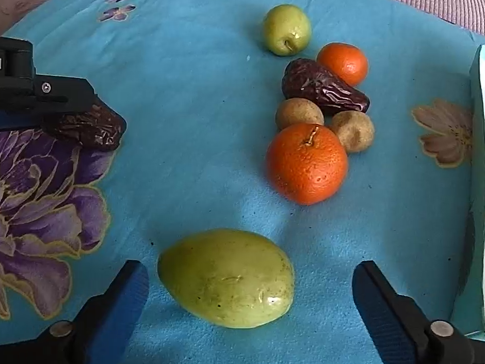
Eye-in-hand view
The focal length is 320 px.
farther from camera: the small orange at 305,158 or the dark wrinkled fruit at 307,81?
dark wrinkled fruit
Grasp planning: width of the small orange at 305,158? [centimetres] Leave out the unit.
3.7
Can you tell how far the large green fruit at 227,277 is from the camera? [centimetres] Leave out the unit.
10.2
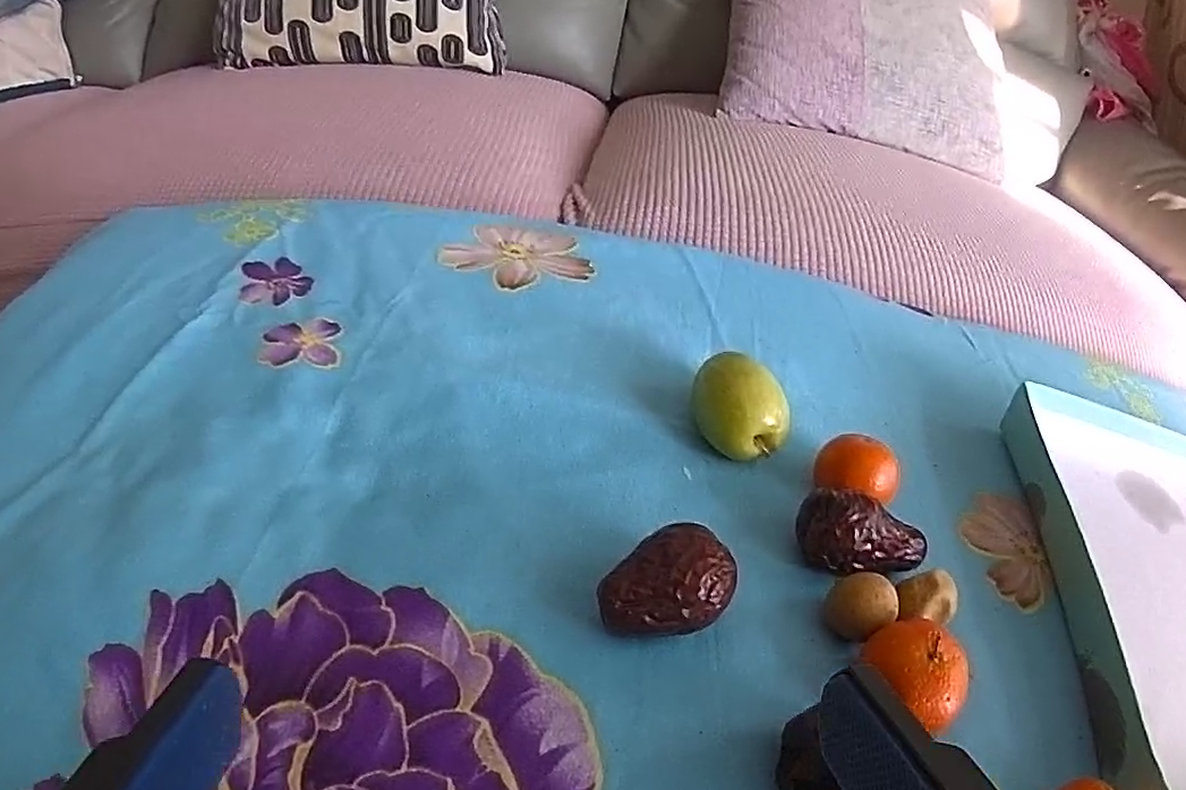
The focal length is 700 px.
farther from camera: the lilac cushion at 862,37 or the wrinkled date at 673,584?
lilac cushion
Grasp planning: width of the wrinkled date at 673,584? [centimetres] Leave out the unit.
4.2
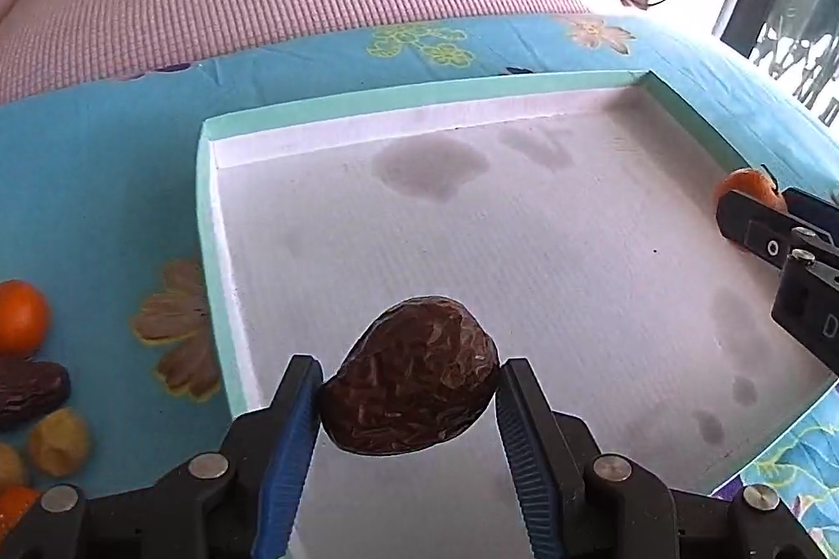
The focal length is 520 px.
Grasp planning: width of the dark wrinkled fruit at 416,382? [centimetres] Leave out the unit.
4.2
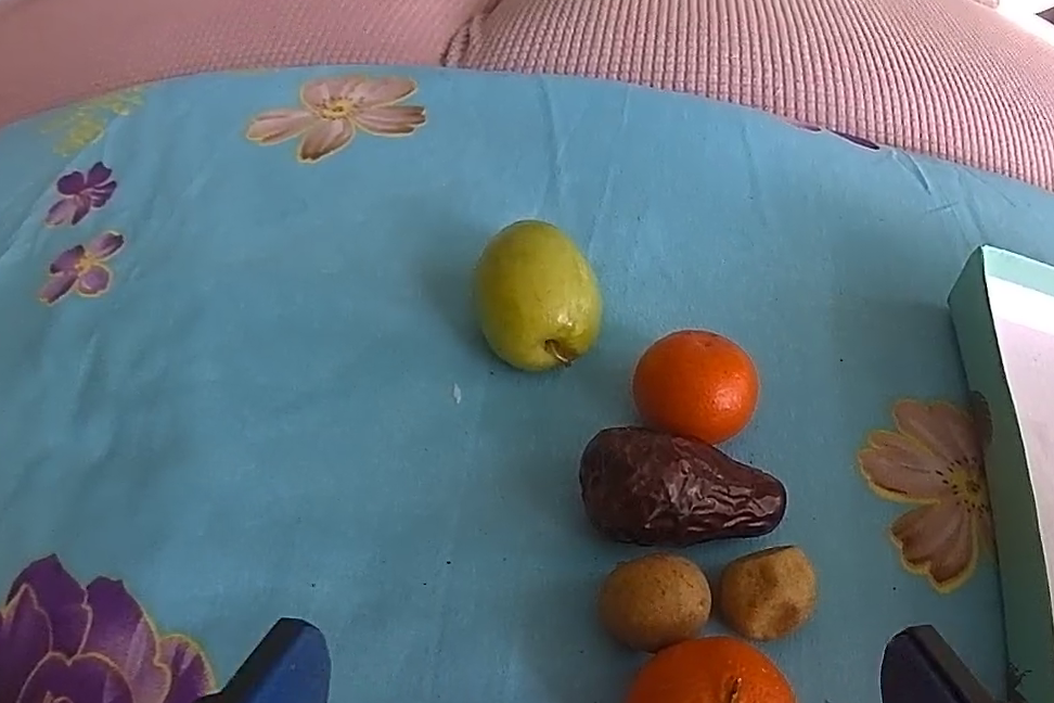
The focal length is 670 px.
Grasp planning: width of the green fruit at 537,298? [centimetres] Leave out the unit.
3.7
